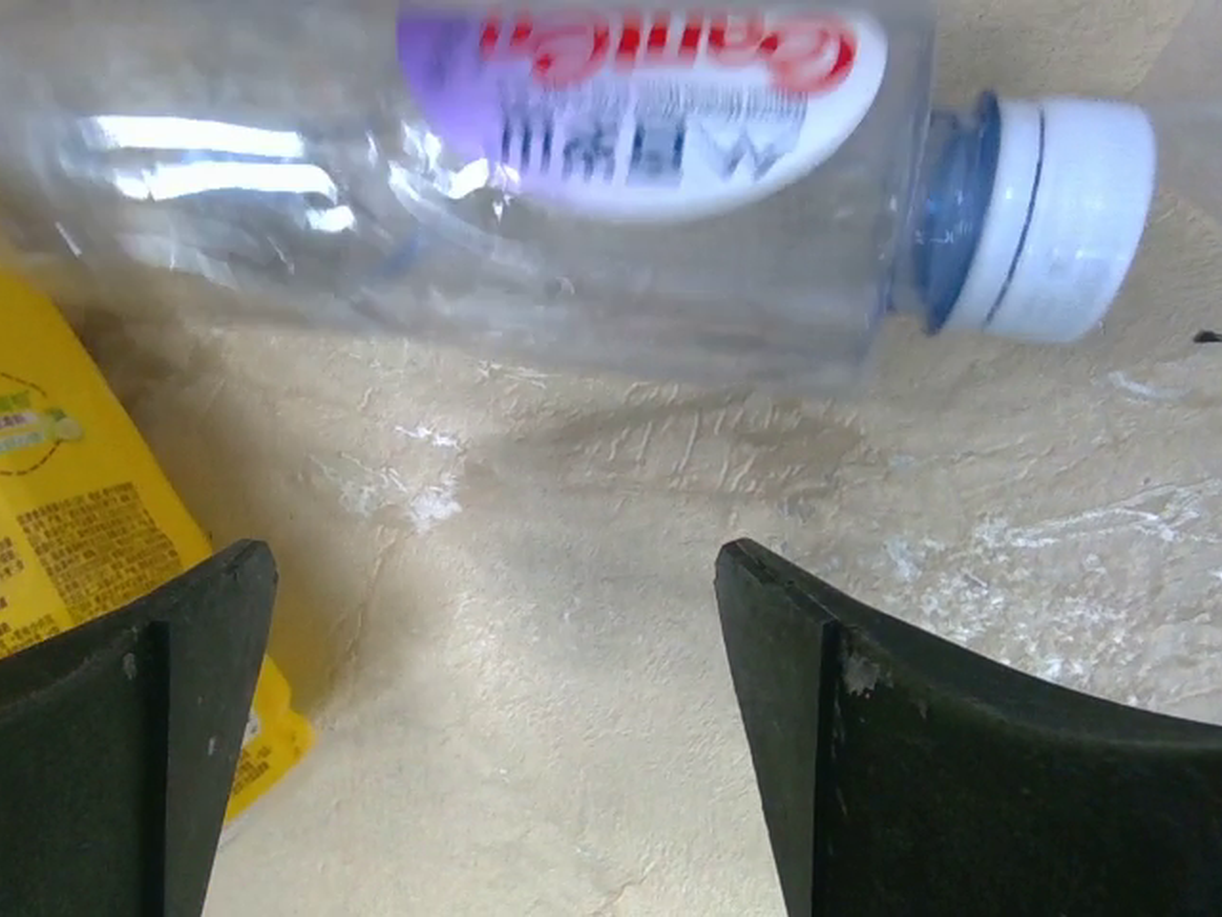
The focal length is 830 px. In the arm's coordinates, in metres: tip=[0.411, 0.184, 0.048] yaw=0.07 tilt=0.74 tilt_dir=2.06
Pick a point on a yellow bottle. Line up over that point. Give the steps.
Yellow bottle: pixel (12, 524)
Where the gripper would land: (548, 510)
Gap right in the picture ≈ -0.088 m
Gap up in the picture ≈ 0.004 m
Picture right, in the arm's axes = (cos(yaw), sin(yaw)) = (cos(0.07), sin(0.07)) = (0.998, 0.070)
Picture up, in the arm's axes = (-sin(yaw), cos(yaw)) = (-0.070, 0.998)
Move = gap right * picture right + gap up * picture up = -0.088 * (0.998, 0.070) + 0.004 * (-0.070, 0.998) = (-0.088, -0.002) m
New position = tip + move = (0.411, 0.184) + (-0.088, -0.002) = (0.323, 0.182) m
Distance to move = sqrt((-0.088)^2 + (-0.002)^2) = 0.088 m
Lined up already (within 0.02 m)? 0.088 >= 0.02, so no
